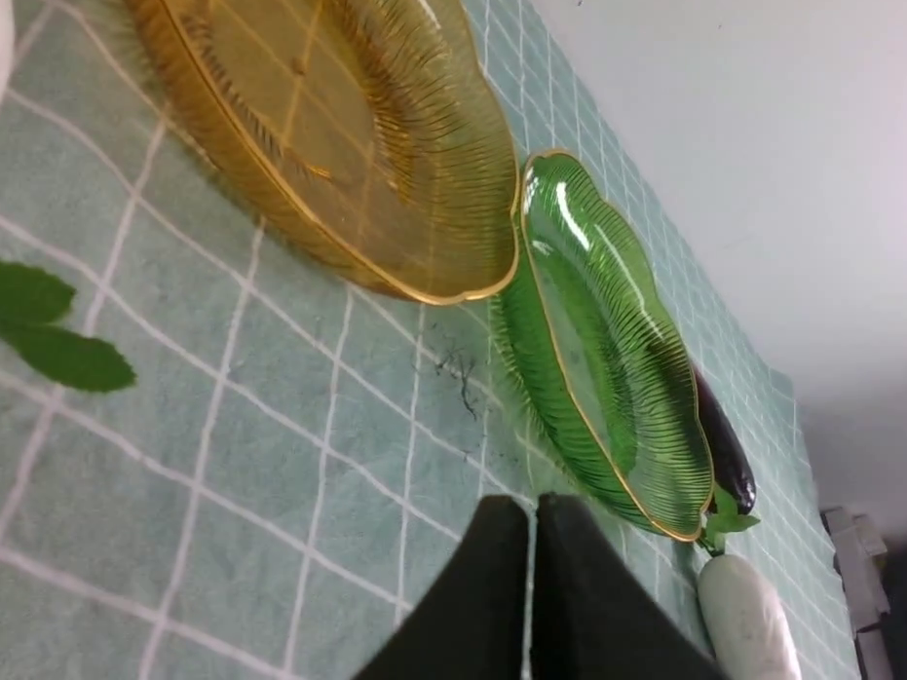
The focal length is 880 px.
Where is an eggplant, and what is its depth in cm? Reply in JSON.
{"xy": [732, 469], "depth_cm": 68.5}
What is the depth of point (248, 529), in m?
0.263
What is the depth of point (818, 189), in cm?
93.8
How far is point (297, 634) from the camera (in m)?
0.267
